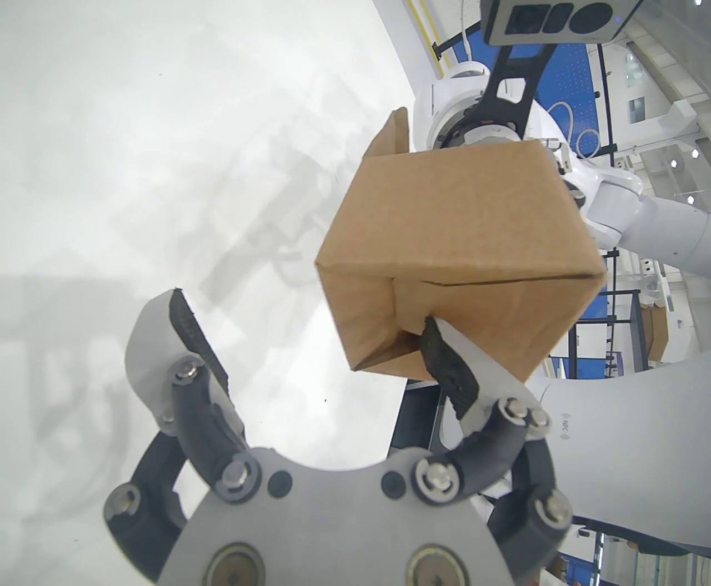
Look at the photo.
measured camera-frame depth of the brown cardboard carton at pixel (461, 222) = 0.084 meters
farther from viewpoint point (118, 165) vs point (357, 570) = point (118, 165)
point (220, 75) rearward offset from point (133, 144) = 0.048 meters
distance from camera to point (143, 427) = 0.169 meters
